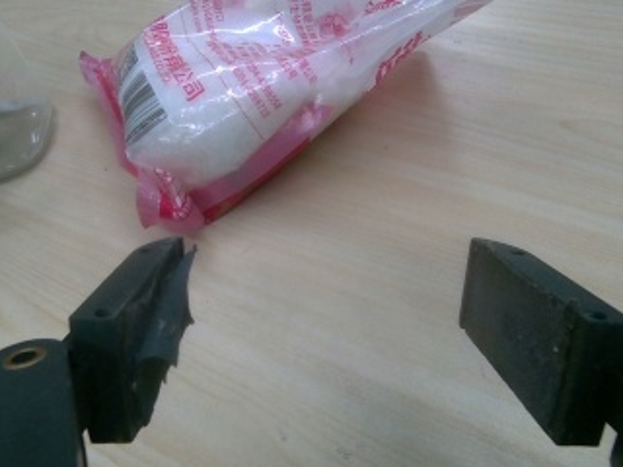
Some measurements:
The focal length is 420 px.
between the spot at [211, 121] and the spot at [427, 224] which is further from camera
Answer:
The spot at [427, 224]
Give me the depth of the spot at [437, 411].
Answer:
0.139 m
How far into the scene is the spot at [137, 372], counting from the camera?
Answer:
0.067 m
